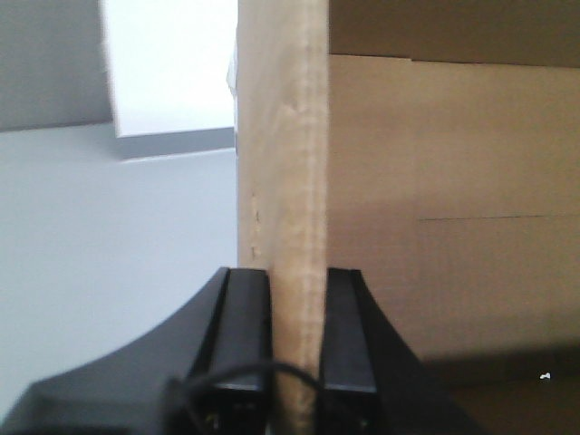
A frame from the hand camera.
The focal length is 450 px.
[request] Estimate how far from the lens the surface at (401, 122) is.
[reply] 0.346 metres
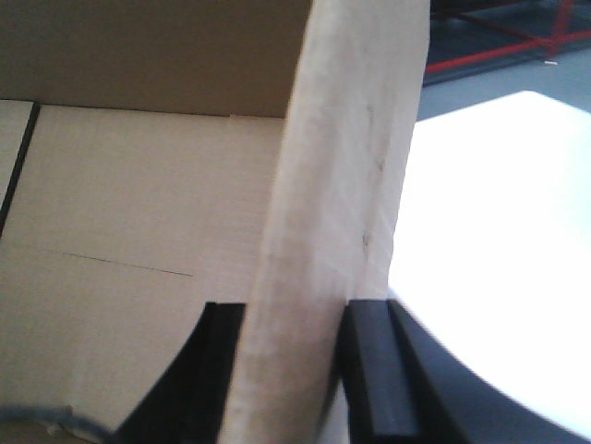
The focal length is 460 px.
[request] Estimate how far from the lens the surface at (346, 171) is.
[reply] 0.101 metres
